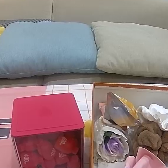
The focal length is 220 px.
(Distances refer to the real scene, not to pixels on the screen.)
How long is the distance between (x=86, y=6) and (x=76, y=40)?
61.6cm

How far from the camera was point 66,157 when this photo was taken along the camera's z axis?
36.8cm

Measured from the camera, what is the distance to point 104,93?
19.10 inches

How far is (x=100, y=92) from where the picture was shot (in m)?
0.48

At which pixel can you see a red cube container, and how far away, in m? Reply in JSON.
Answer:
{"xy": [47, 118], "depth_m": 0.362}

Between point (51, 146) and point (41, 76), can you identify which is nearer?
point (51, 146)

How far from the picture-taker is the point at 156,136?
14.65 inches

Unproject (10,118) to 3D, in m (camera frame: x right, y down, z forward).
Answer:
(-0.195, 0.084, 0.559)

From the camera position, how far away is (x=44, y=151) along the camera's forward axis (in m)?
0.35

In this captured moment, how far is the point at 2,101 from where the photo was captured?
63.4 centimetres

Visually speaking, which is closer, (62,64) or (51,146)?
(51,146)

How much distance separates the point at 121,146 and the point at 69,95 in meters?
0.14

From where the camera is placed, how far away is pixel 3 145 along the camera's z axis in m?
0.46

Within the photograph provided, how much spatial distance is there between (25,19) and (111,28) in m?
0.64

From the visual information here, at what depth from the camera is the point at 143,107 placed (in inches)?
16.09

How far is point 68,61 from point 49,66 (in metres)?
0.07

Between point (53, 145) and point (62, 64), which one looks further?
point (62, 64)

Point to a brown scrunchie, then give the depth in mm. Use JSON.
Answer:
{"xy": [162, 138], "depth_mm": 380}

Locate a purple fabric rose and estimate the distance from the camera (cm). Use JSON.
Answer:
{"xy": [112, 146], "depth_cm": 38.2}

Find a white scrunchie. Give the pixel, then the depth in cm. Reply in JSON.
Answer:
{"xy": [162, 113], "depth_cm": 37.8}

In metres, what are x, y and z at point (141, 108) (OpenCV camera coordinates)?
(0.112, 0.046, 0.418)
